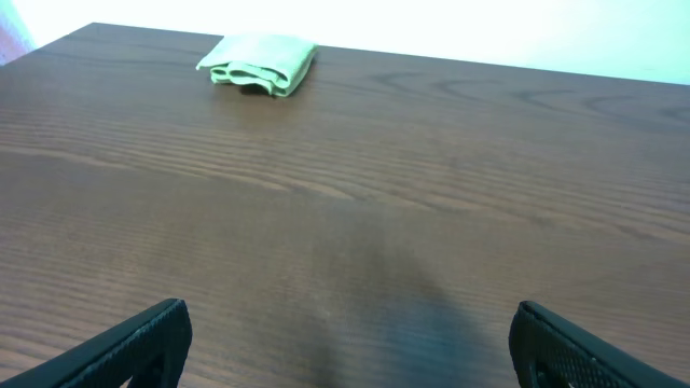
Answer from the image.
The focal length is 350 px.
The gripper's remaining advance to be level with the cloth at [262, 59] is 39.8 cm.
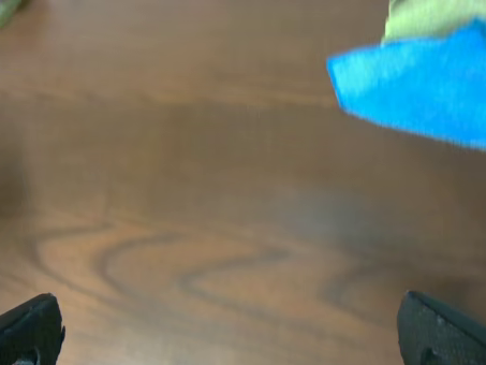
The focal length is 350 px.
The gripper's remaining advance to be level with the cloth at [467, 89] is 29.3 cm.
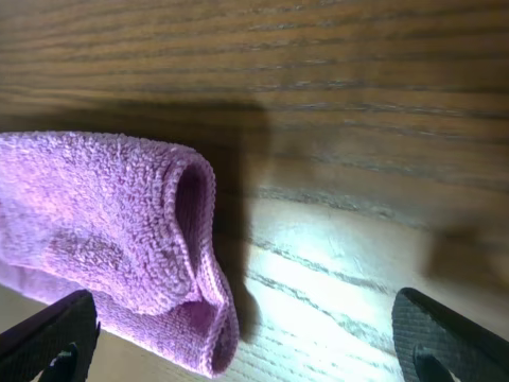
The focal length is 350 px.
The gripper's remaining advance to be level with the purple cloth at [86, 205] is 6.2 cm.
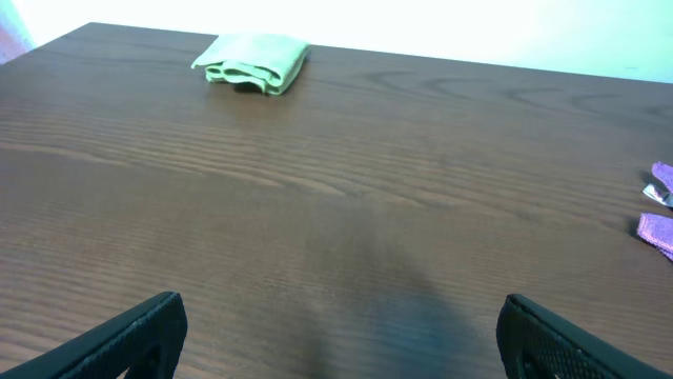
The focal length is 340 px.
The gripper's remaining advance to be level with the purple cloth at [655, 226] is 18.4 cm.
